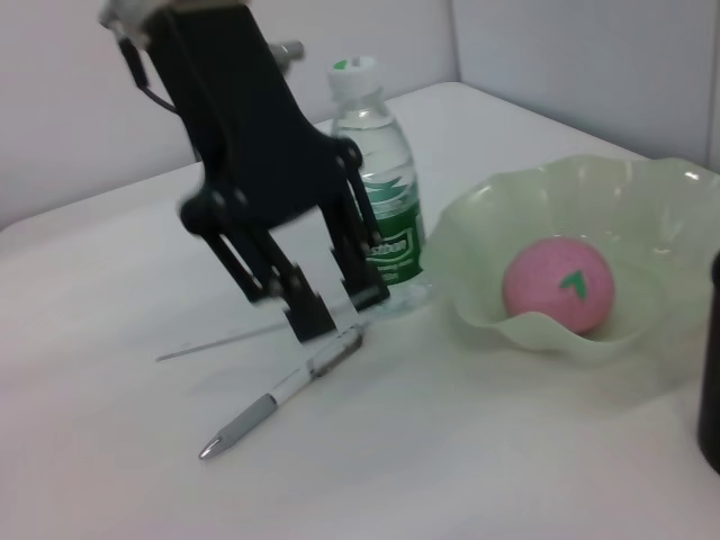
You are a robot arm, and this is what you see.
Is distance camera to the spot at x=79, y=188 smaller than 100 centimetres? Yes
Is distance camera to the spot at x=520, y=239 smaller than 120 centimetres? Yes
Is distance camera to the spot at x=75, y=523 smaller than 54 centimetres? Yes
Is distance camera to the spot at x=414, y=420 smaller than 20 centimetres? No
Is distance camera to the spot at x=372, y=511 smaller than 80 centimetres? Yes
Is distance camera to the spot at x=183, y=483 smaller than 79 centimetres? Yes
